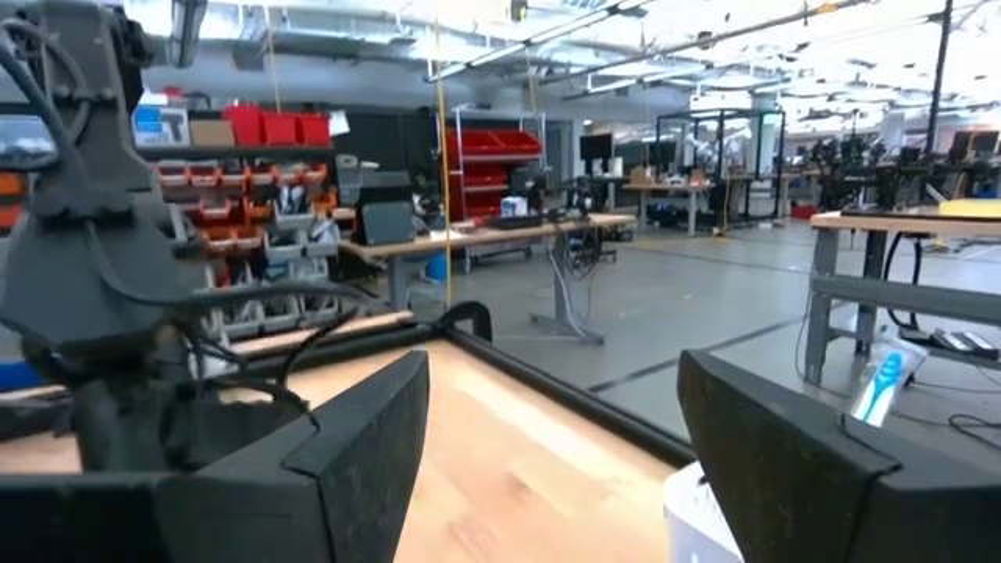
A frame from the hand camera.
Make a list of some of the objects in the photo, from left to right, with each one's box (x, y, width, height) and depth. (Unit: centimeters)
- wooden workbench: [0, 341, 673, 222], 42.7 cm
- cardboard box: [189, 120, 46, 27], 195.6 cm
- red storage bin: [222, 106, 42, 41], 201.5 cm
- orange storage bin: [242, 197, 30, 25], 205.9 cm
- red storage bin: [263, 113, 36, 32], 207.2 cm
- red storage bin: [297, 114, 35, 33], 215.1 cm
- wooden workbench: [339, 213, 296, 97], 271.4 cm
- black computer monitor: [352, 186, 62, 58], 226.7 cm
- red shelf: [446, 130, 97, 91], 523.9 cm
- red storage bin: [447, 130, 55, 25], 522.8 cm
- red storage bin: [490, 130, 51, 25], 540.6 cm
- black computer monitor: [579, 133, 34, 28], 545.3 cm
- wooden workbench: [805, 211, 196, 174], 223.2 cm
- blue and white tube: [851, 352, 55, 75], 30.2 cm
- black power strip: [899, 328, 102, 33], 209.0 cm

